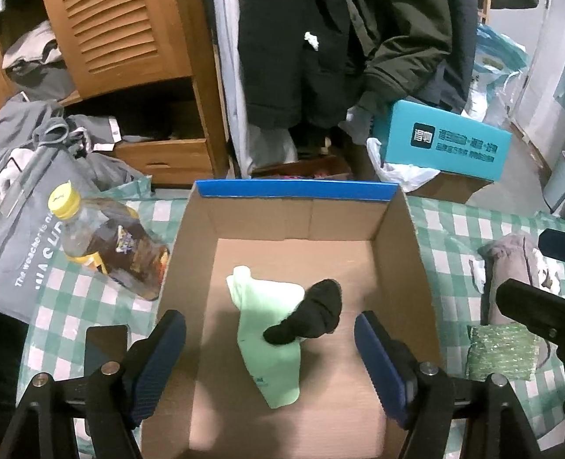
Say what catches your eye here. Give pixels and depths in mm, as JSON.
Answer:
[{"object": "green sock", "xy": [272, 369], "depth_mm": 244}, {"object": "cardboard box", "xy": [410, 253], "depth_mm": 234}]

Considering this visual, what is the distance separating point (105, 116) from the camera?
712 mm

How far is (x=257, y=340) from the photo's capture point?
0.847ft

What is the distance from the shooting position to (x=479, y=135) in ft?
1.478

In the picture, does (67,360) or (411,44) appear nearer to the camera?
(67,360)

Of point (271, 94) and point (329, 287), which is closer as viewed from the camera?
point (329, 287)

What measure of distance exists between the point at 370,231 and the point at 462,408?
291 mm

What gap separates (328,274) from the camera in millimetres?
330

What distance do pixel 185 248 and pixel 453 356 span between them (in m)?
0.340

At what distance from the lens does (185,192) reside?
0.897 metres

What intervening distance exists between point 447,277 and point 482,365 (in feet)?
0.434

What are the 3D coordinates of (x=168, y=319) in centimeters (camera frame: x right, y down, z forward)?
(-4.5, 3.5, 9.5)

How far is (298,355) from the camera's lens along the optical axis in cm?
24.9

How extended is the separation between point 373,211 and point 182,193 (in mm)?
756

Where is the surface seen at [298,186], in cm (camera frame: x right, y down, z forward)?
(1.6, -4.5, 27.5)

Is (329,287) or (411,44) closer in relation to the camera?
(329,287)

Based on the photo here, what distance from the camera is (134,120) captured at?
814 millimetres

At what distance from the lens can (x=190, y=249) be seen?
0.886 feet
